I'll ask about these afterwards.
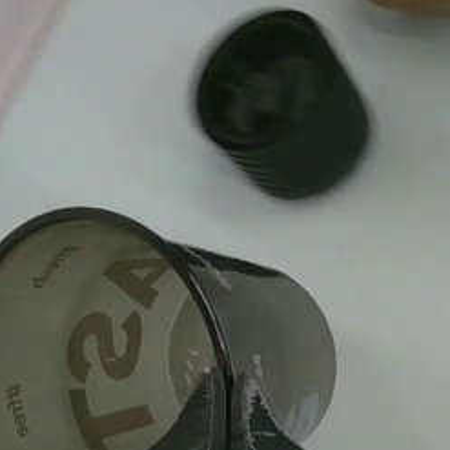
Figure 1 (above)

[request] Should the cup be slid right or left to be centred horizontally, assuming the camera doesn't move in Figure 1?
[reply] right
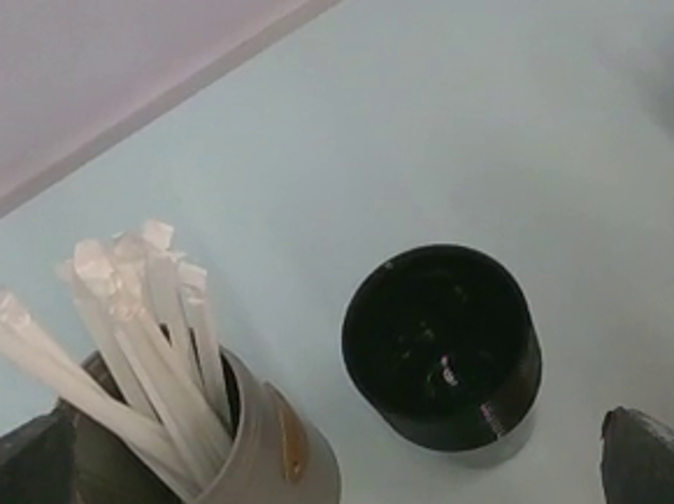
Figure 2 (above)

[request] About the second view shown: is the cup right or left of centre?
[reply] right
